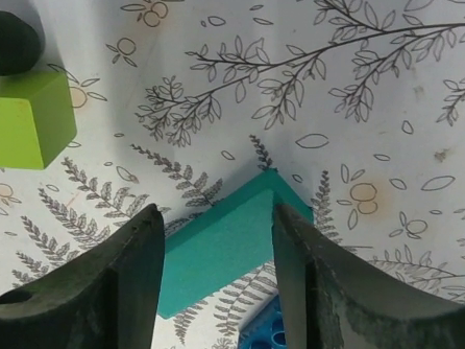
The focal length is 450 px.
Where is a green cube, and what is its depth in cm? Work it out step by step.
Location: (16, 118)
Opposite edges: (11, 76), (25, 169)
Size in pixels = sqrt((25 - 11)**2 + (169 - 76)**2) = 94 px
Physical size ~ 3.0 cm
Distance from the camera = focal length * physical size / size in pixels = 450 * 3.0 / 94 = 14.4 cm
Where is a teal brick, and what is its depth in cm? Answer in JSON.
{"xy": [234, 234], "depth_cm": 16.0}
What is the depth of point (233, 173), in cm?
16.3
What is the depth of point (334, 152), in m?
0.153
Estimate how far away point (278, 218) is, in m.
0.129
